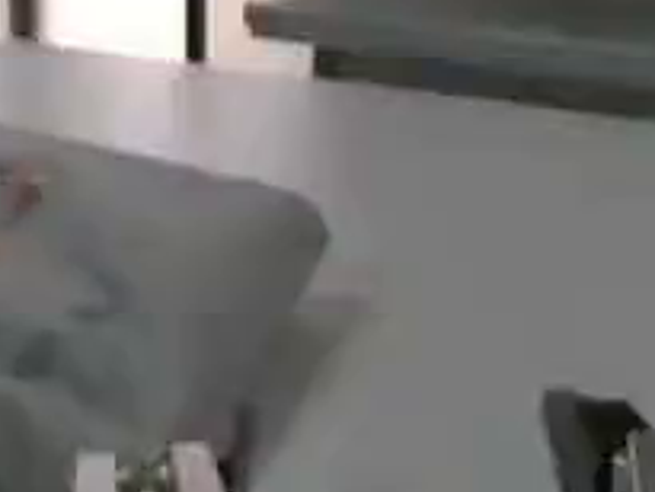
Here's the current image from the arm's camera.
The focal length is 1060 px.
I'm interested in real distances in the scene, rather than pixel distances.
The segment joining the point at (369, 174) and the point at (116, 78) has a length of 20.6 centimetres.
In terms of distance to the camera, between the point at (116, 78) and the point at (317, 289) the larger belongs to the point at (116, 78).
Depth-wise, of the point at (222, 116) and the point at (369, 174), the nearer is the point at (369, 174).
